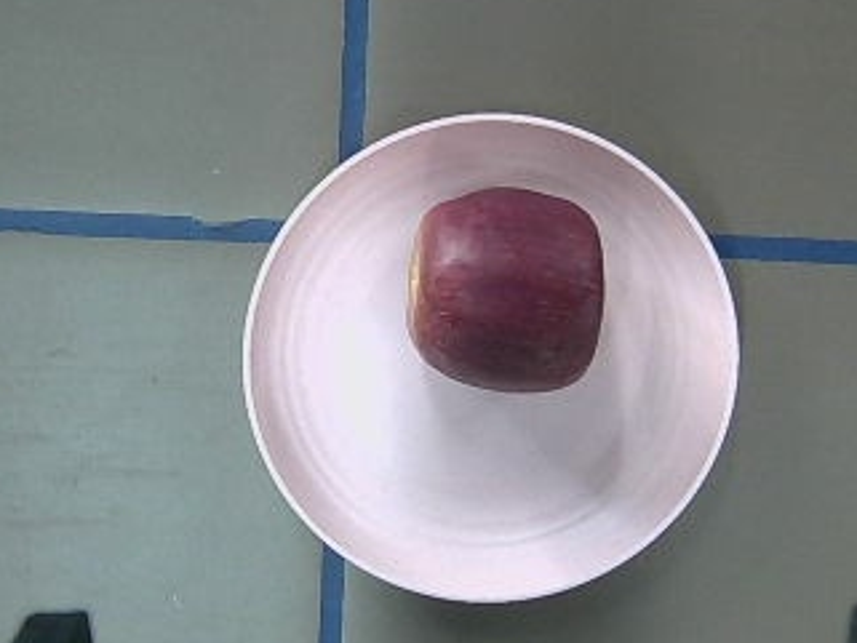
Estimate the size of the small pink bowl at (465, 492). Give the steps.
True span ~ 19.5 cm
Edges: (316, 532), (663, 185)
Span in pixels = sqrt((663 - 316)**2 + (532 - 185)**2) = 491 px
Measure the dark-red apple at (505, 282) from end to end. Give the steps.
True span ~ 7.4 cm
Edges: (505, 188), (505, 390)
Span in pixels = 390 - 188 = 202 px
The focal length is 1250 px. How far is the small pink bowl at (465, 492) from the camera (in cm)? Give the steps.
Depth = focal length * true span / span in pixels = 1250 * 19.5 / 491 = 49.6 cm
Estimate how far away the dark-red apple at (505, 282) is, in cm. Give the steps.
Depth = focal length * true span / span in pixels = 1250 * 7.4 / 202 = 45.8 cm
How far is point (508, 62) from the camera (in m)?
0.505
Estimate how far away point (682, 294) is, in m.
0.504
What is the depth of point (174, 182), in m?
0.512
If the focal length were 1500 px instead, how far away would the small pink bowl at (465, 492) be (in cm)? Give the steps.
Depth = focal length * true span / span in pixels = 1500 * 19.5 / 491 = 59.6 cm
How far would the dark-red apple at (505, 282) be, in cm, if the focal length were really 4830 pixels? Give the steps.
Depth = focal length * true span / span in pixels = 4830 * 7.4 / 202 = 176.9 cm
